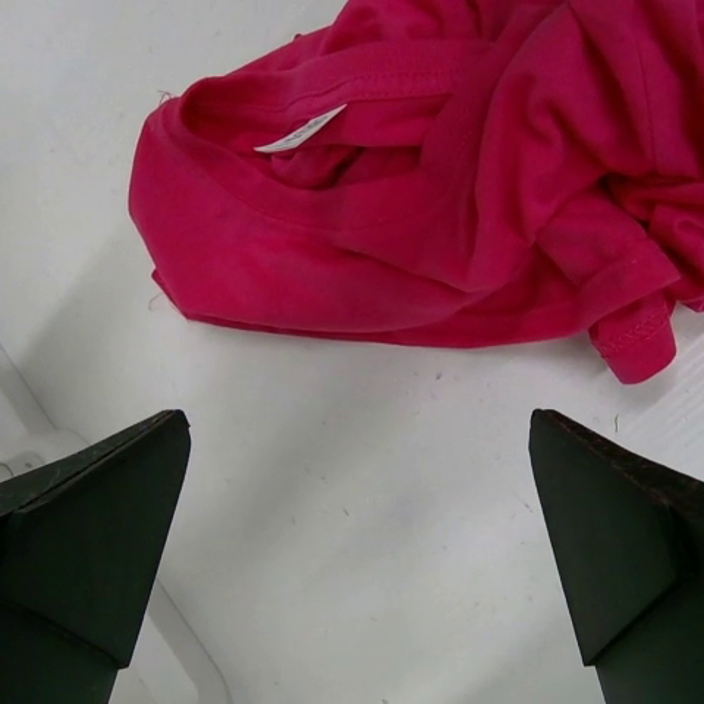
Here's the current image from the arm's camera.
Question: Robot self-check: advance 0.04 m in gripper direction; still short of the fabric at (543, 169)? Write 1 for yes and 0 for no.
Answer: 1

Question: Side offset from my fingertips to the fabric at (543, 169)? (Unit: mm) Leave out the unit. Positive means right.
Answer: 62

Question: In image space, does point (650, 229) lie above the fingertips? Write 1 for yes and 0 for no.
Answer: 1

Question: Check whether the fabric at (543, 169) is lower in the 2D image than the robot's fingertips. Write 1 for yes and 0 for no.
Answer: 0

